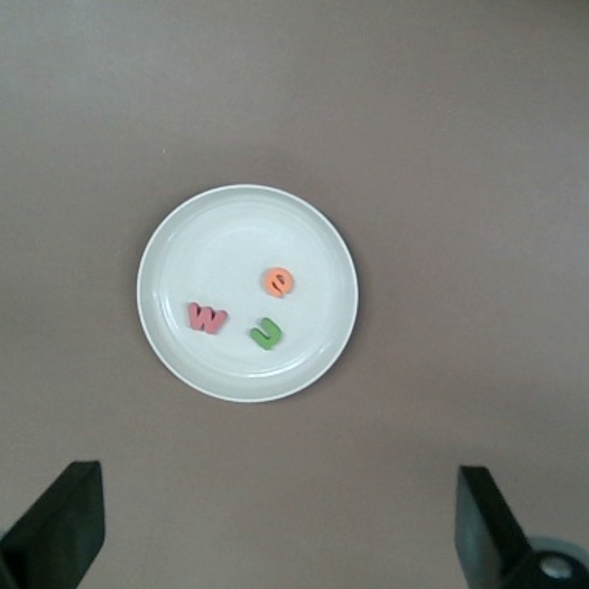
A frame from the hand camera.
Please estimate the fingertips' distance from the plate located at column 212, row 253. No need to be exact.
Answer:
Around 41 centimetres.
